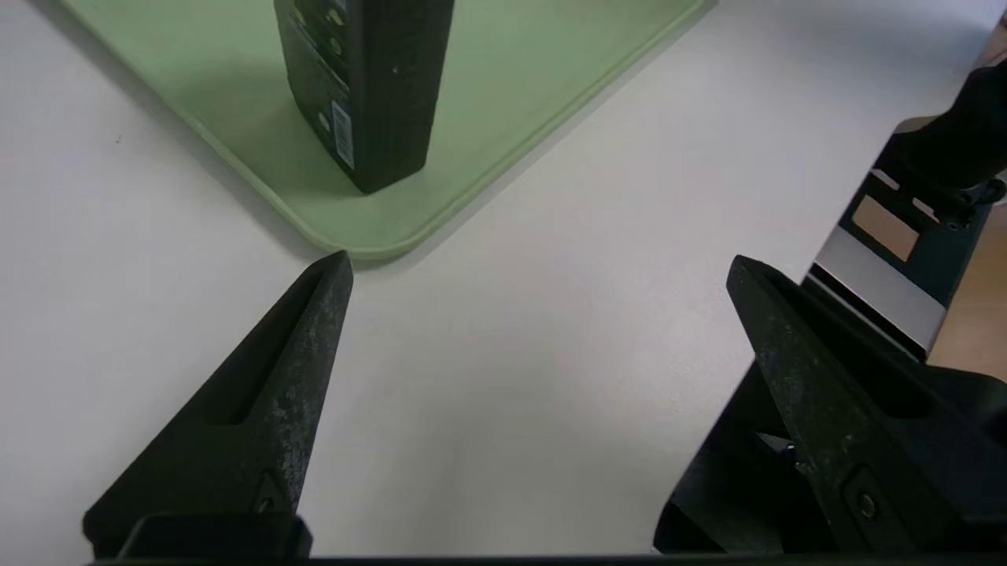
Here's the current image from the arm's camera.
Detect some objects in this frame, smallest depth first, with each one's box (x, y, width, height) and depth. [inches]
- black box: [275, 0, 178, 193], 6.1 in
- green tray: [61, 0, 649, 259], 10.4 in

